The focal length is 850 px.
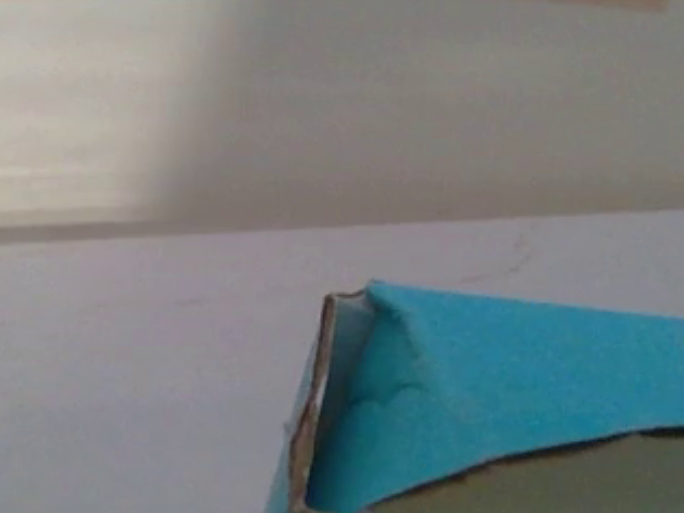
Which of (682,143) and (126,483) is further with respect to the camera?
(682,143)

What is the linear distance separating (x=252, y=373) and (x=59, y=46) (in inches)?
7.58

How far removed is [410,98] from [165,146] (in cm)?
13.4

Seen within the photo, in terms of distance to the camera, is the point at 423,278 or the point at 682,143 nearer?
the point at 423,278

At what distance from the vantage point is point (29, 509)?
0.827 ft

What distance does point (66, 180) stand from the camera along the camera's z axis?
0.43 m

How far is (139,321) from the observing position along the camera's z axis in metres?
0.36

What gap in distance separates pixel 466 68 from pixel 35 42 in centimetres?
22.4

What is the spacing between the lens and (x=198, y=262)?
0.41 meters

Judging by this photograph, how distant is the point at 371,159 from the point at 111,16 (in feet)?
0.52

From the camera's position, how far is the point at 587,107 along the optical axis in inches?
19.84

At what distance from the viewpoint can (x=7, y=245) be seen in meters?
0.41

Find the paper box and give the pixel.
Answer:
[609,371]

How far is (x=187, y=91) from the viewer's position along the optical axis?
1.416 feet

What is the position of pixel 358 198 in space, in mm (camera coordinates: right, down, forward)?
(8, -33, 487)

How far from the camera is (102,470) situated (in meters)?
0.27

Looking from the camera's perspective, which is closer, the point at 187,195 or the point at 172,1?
the point at 172,1

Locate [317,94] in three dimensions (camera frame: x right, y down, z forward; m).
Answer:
(-0.014, -0.085, 0.453)
